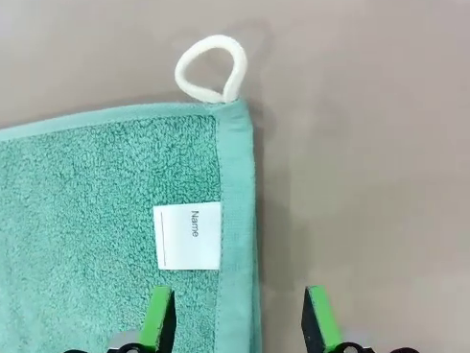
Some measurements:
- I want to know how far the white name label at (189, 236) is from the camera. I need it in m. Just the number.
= 0.167
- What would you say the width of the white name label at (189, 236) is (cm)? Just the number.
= 3.3
